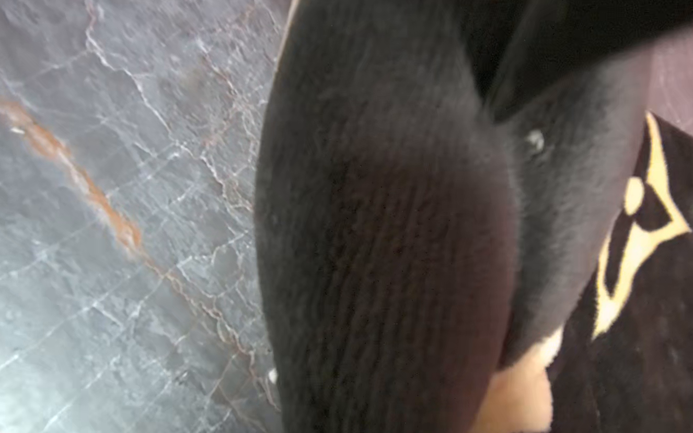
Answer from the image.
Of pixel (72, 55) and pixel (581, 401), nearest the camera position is pixel (72, 55).
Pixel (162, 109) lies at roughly 13 cm from the camera.
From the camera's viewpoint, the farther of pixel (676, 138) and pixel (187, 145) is pixel (676, 138).
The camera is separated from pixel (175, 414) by 12 cm.
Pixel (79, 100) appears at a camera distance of 12 cm.
